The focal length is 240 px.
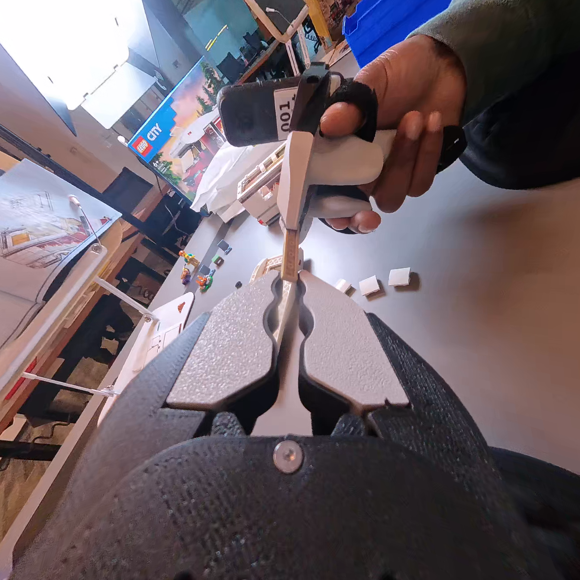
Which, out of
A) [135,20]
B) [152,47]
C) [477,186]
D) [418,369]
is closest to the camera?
[418,369]

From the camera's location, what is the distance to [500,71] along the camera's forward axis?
168 millimetres

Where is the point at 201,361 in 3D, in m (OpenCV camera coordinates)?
(-0.027, 0.022, 0.075)

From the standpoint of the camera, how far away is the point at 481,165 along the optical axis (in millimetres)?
205

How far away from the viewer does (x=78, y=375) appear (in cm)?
262.7

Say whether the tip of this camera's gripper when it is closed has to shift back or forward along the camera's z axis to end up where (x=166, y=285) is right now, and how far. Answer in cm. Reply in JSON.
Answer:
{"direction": "forward", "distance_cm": 43.2}

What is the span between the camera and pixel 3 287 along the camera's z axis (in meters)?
0.275

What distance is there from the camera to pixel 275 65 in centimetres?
282.9

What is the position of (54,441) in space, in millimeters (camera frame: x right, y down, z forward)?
(-2052, 1322, 2123)

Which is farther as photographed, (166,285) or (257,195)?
(166,285)

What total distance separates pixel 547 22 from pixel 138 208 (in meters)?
2.342

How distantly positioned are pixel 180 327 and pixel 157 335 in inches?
2.16

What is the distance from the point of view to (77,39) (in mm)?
471

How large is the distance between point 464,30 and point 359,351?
0.225m

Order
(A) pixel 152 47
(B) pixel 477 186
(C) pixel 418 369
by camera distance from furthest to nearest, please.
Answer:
1. (A) pixel 152 47
2. (B) pixel 477 186
3. (C) pixel 418 369

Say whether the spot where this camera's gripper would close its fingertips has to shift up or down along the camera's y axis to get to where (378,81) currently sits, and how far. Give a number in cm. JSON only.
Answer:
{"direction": "up", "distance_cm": 12.3}

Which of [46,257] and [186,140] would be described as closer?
[46,257]

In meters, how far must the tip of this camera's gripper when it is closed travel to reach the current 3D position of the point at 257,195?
0.270

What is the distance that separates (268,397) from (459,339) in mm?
146

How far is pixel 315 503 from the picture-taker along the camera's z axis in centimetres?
4.3

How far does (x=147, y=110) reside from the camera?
1.944 feet

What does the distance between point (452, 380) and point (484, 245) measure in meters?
0.105

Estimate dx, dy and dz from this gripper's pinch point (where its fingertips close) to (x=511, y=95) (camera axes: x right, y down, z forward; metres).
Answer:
(0.195, -0.162, 0.070)

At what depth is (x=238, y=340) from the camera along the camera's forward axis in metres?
0.083

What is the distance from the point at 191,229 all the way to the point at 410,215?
2.359m

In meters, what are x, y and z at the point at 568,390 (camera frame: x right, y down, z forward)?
(0.137, 0.050, 0.120)

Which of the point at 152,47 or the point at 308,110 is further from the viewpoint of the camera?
the point at 152,47
